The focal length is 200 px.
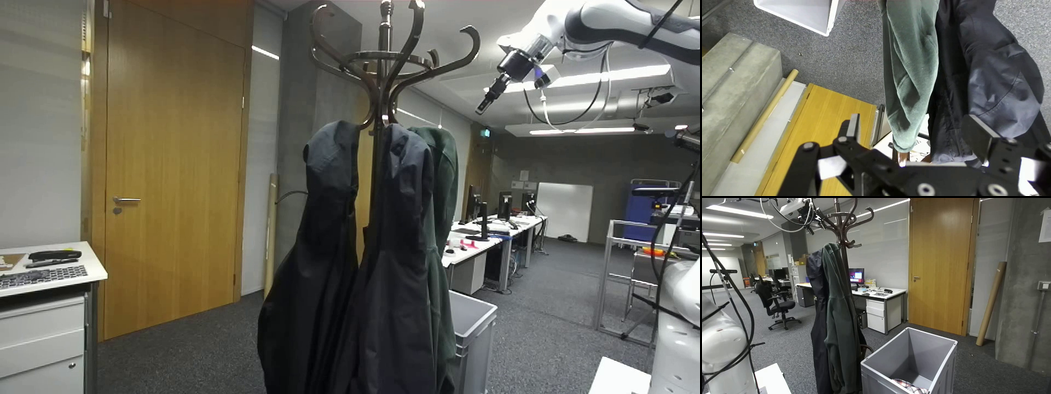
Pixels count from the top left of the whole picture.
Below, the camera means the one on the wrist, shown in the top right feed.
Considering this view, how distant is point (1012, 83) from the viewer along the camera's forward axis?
0.317 metres

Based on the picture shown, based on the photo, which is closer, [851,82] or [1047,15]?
[1047,15]

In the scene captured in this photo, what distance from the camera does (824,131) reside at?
229.7cm

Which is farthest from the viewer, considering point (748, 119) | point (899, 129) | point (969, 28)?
point (748, 119)

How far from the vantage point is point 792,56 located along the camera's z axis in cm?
230.0

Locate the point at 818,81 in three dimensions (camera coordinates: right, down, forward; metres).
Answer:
(-0.762, -0.228, 2.617)

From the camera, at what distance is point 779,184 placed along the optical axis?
1.876 meters

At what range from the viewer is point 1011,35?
402 millimetres

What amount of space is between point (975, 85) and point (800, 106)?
2334mm

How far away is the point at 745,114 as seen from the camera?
6.404 ft

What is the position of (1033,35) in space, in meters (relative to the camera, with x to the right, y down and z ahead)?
(1.314, -0.529, 1.662)

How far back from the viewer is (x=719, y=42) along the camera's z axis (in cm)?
203.2

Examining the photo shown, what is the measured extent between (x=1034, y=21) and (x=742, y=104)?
2.582 metres

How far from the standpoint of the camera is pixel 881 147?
2055 mm

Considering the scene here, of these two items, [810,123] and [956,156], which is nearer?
[956,156]

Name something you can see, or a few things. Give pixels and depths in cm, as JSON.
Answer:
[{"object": "green hoodie", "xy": [913, 65], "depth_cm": 26.6}]

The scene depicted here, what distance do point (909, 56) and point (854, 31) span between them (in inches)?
68.14

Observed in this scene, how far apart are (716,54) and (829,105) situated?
124.5 cm
